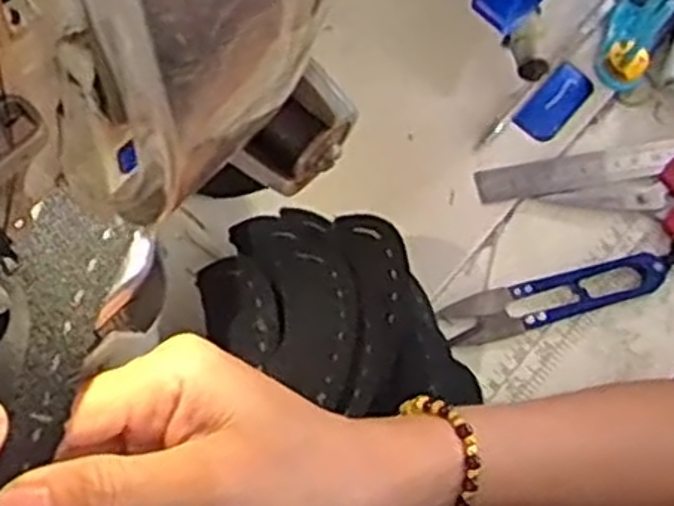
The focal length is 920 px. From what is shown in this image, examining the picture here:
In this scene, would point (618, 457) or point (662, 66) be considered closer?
point (618, 457)

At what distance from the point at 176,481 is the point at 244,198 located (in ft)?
0.81

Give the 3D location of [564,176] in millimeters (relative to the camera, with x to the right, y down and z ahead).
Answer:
(126, -42, 515)

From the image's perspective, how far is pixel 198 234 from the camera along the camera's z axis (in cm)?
47.1

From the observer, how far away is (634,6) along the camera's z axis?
575 millimetres

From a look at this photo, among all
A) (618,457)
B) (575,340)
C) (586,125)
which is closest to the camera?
(618,457)

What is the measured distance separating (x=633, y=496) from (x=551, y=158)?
20.5cm

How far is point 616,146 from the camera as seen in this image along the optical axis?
1.754ft

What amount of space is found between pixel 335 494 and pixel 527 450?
0.09m

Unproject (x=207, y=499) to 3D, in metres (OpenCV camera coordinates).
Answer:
(-0.035, 0.067, 0.251)

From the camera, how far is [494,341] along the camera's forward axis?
47.6 centimetres

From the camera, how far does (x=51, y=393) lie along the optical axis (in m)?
0.25

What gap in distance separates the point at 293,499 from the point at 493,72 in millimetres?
333

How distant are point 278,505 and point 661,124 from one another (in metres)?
0.38

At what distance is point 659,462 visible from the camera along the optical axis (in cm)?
37.7

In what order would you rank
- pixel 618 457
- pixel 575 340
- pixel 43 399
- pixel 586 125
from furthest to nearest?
pixel 586 125
pixel 575 340
pixel 618 457
pixel 43 399

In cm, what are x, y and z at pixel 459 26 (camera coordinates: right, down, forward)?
(6.9, -12.8, 52.3)

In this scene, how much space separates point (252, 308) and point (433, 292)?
14.2 centimetres

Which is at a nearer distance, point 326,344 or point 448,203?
point 326,344

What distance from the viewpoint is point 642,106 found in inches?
21.67

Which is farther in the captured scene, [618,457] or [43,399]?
[618,457]

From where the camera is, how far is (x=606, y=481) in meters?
0.36

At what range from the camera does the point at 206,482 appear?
0.824 feet
